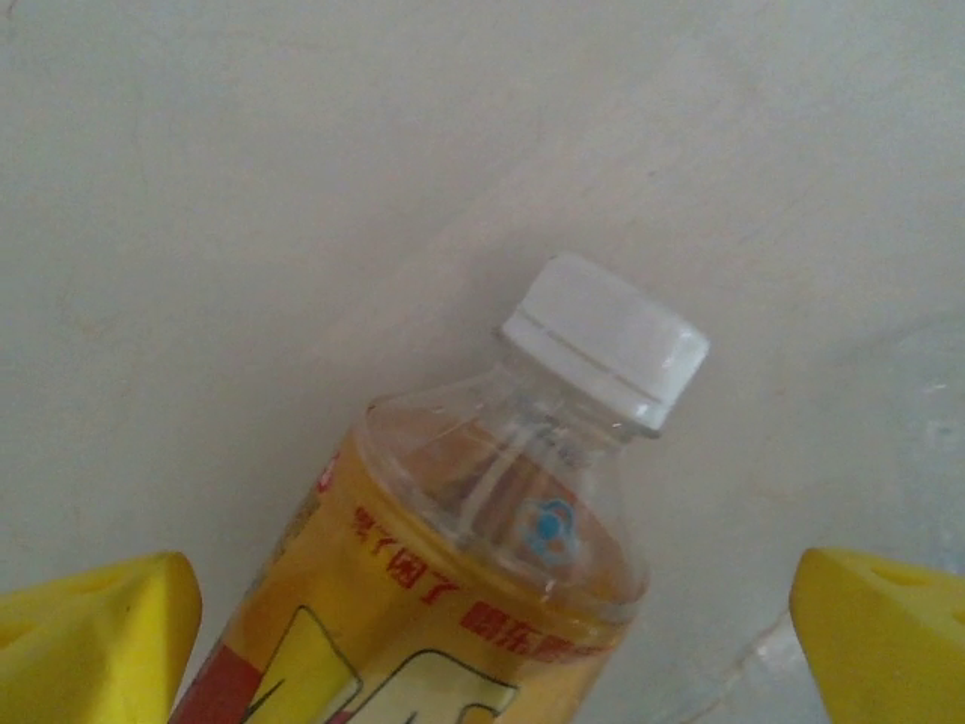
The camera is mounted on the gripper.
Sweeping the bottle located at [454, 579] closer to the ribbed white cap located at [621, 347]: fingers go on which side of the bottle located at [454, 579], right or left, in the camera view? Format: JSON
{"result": "left"}
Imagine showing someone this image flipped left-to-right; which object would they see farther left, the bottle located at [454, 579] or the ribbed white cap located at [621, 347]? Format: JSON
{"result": "the ribbed white cap"}
